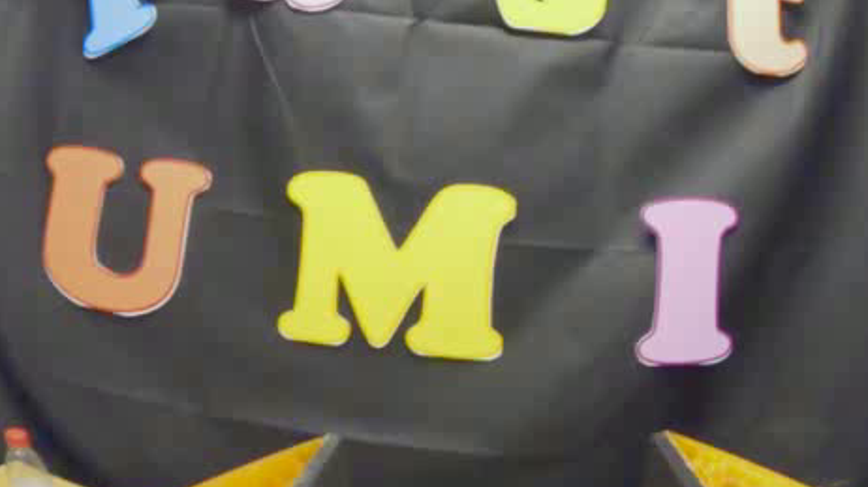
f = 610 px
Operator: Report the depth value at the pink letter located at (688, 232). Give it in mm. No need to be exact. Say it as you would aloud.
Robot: nine hundred ten millimetres
